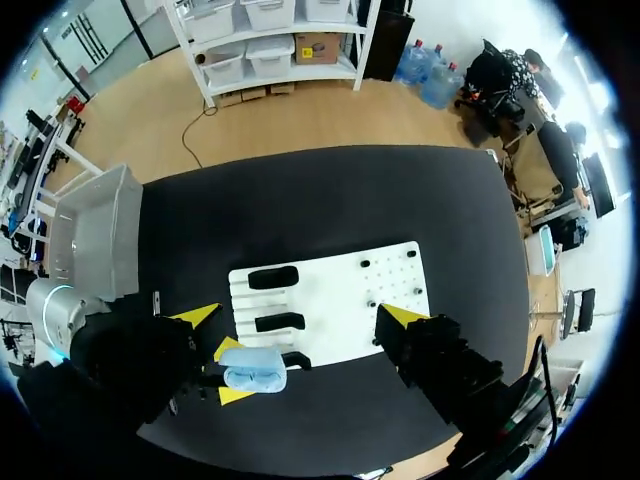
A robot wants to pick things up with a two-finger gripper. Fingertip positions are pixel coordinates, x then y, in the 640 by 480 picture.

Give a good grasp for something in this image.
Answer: [[278, 305], [283, 334]]

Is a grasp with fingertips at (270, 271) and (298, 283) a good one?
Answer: No

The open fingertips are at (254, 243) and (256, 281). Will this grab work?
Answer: No

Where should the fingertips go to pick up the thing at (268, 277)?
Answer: [[272, 261], [276, 296]]

